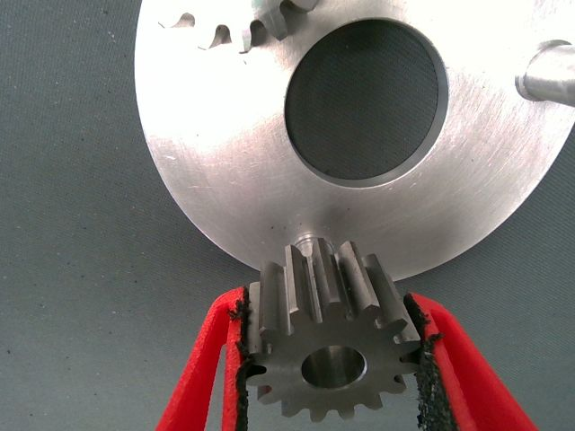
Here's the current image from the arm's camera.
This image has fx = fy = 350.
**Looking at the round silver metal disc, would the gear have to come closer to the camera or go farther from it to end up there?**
Farther.

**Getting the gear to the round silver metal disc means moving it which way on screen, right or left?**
Left.

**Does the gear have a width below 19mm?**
No.

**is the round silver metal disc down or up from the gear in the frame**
Up.

